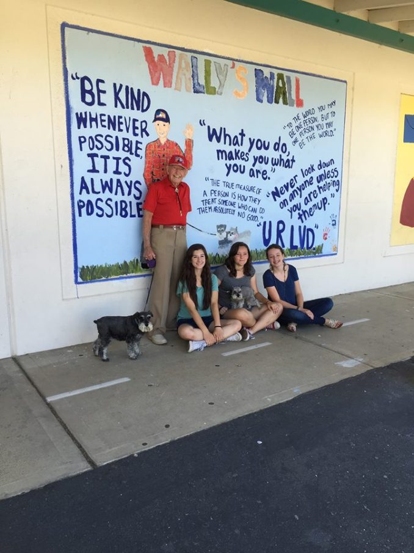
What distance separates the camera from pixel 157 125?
16.0 feet

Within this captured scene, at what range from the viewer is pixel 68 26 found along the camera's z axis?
421 centimetres

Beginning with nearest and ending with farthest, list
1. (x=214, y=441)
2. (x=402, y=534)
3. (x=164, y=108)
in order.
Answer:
(x=402, y=534), (x=214, y=441), (x=164, y=108)

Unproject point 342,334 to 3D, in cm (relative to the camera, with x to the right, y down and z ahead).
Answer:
(152, 65, 517)

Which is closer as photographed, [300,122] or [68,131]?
[68,131]

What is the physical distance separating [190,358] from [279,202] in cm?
269

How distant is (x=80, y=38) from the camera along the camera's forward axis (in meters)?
4.29

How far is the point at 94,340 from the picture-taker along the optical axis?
480cm

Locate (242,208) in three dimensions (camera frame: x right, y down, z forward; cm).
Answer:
(44, -84, 573)

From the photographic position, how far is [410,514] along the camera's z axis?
2.39m

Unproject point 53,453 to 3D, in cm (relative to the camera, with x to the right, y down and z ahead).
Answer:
(-94, 109, 283)

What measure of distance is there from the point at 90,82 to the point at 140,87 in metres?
0.54

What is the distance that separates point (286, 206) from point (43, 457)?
14.6ft

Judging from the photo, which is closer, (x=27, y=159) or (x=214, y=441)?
(x=214, y=441)

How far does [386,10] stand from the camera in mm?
6094

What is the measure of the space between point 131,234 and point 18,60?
189cm

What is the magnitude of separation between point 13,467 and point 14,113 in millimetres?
2941

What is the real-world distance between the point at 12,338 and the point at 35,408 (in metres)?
1.17

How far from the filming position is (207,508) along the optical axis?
240cm

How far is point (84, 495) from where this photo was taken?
246cm

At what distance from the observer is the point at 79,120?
4.40 m

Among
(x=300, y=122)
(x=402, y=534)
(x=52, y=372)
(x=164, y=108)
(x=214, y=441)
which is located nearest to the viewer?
(x=402, y=534)

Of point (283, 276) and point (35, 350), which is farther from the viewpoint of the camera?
point (283, 276)
